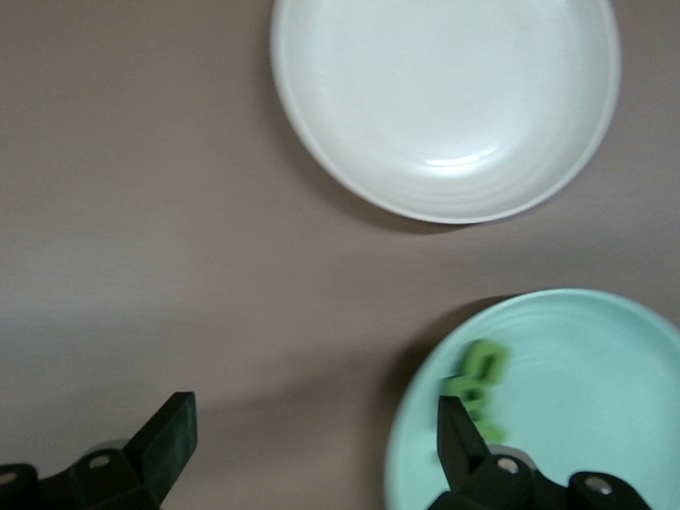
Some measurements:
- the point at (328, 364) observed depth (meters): 0.237
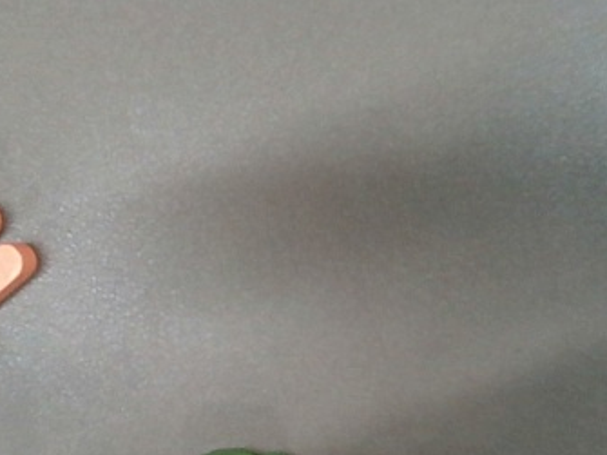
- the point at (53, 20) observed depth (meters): 0.152
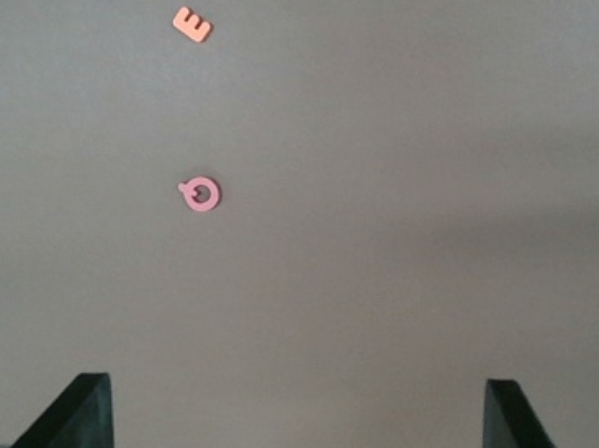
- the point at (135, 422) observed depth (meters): 0.664
